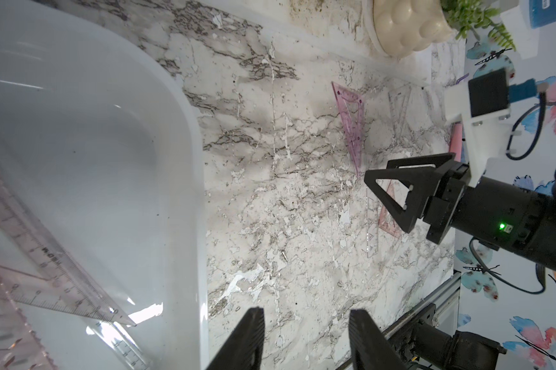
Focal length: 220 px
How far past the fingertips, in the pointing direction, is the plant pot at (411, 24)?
Approximately 10.8 inches
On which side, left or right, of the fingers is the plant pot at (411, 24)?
Right
